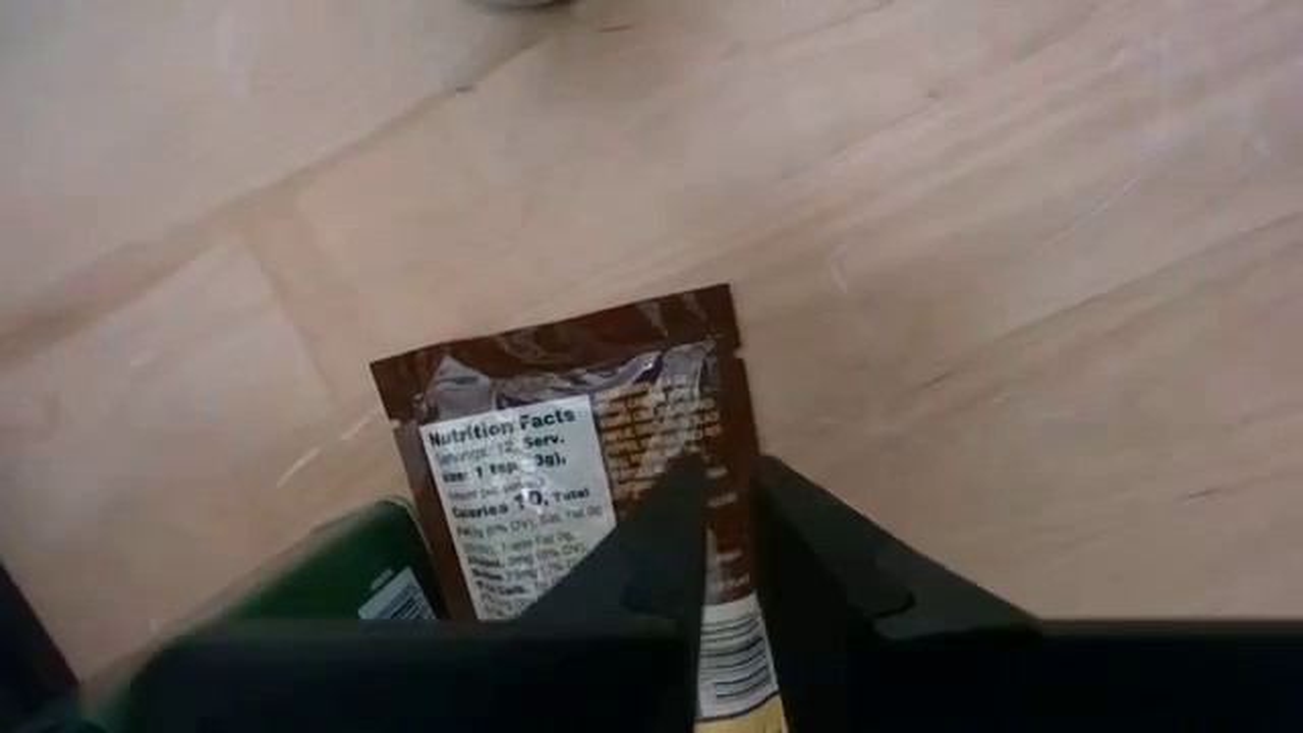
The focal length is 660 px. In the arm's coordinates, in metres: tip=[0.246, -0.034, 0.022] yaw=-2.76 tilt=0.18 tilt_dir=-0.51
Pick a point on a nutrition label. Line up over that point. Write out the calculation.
Nutrition label: at (518, 469)
Spot straight below the gripper: (722, 429)
Offset right in the image ≈ -0.045 m
Offset up in the image ≈ -0.010 m
Image right, in the arm's axes = (cos(yaw), sin(yaw)) = (cos(-2.76), sin(-2.76)) = (-0.928, -0.372)
Image up, in the arm's axes = (-sin(yaw), cos(yaw)) = (0.372, -0.928)
Move = offset right * image right + offset up * image up = -0.045 * (-0.928, -0.372) + (-0.010) * (0.372, -0.928) = (0.038, 0.026) m
Target = tip + move = (0.246, -0.034) + (0.038, 0.026) = (0.284, -0.008) m
Length of the move = sqrt(0.038^2 + 0.026^2) = 0.046 m
Already lined up (within 0.02 m)? 0.046 >= 0.02, so no
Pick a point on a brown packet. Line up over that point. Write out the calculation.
Brown packet: at (550, 414)
Spot straight below the gripper: (722, 429)
Offset right in the image ≈ -0.038 m
Offset up in the image ≈ 0.003 m
Image right, in the arm's axes = (cos(yaw), sin(yaw)) = (cos(-2.76), sin(-2.76)) = (-0.928, -0.372)
Image up, in the arm's axes = (-sin(yaw), cos(yaw)) = (0.372, -0.928)
Move = offset right * image right + offset up * image up = -0.038 * (-0.928, -0.372) + 0.003 * (0.372, -0.928) = (0.036, 0.011) m
Target = tip + move = (0.246, -0.034) + (0.036, 0.011) = (0.282, -0.023) m
Length of the move = sqrt(0.036^2 + 0.011^2) = 0.038 m
Already lined up (within 0.02 m)? 0.038 >= 0.02, so no
